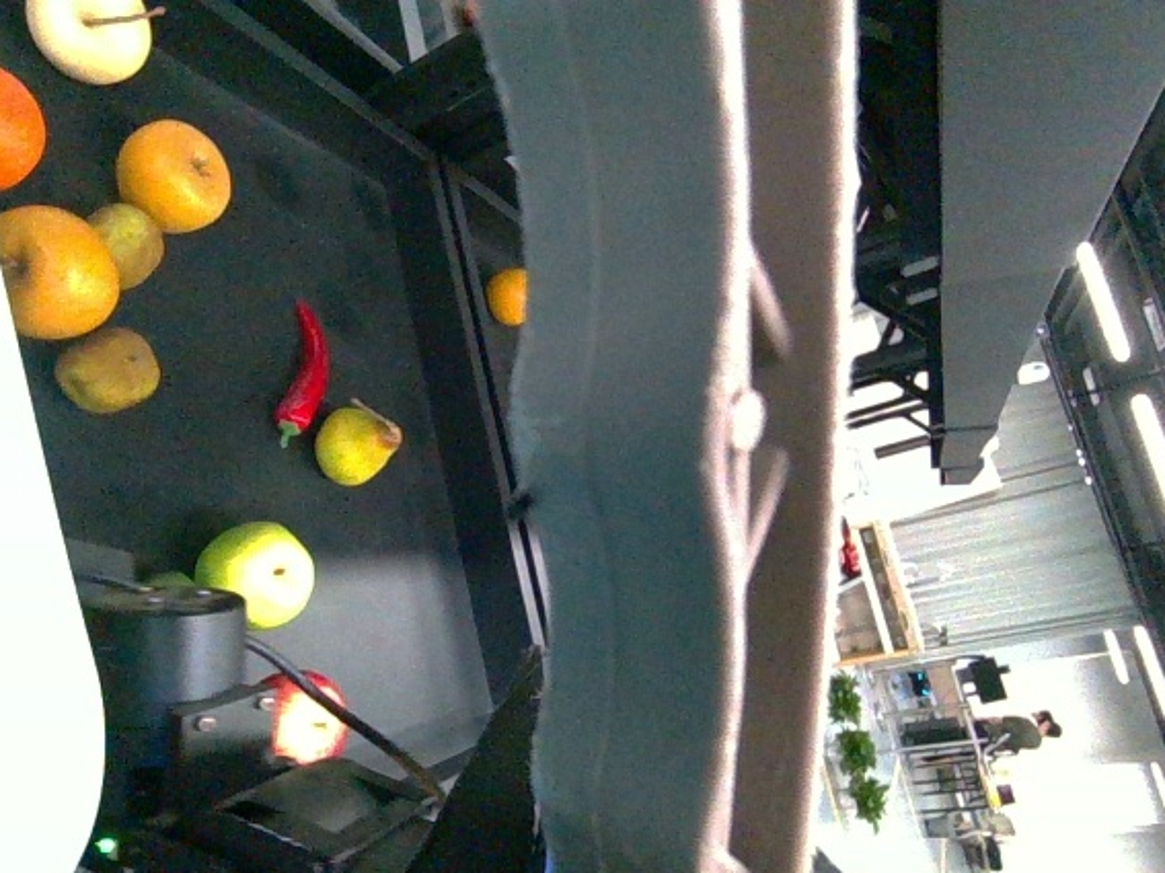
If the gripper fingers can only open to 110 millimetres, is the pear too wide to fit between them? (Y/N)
N.
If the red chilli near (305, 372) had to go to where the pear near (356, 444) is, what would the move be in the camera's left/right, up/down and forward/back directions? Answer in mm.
right by 49, down by 66 and back by 12
